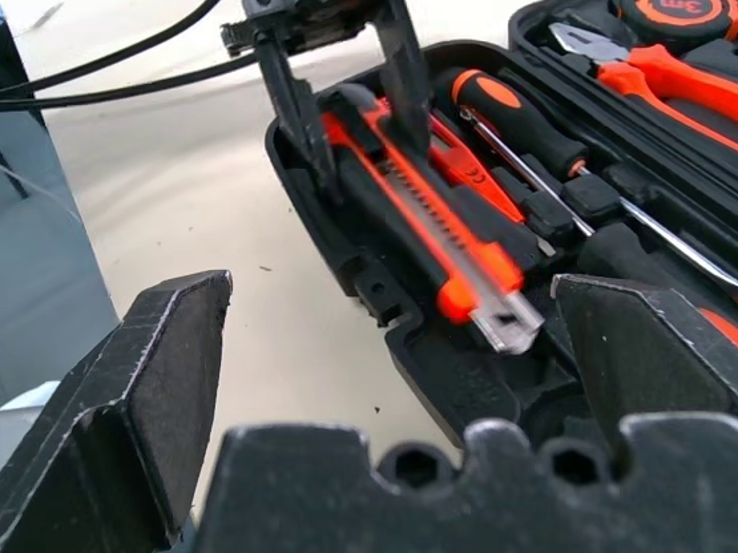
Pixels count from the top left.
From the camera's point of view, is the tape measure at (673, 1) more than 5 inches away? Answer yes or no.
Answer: Yes.
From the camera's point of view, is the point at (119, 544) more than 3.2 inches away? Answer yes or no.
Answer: No.
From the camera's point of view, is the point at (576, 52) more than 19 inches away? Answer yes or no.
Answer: No.
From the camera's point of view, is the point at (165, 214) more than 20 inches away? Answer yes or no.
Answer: No.
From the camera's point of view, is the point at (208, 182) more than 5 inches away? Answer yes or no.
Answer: Yes.
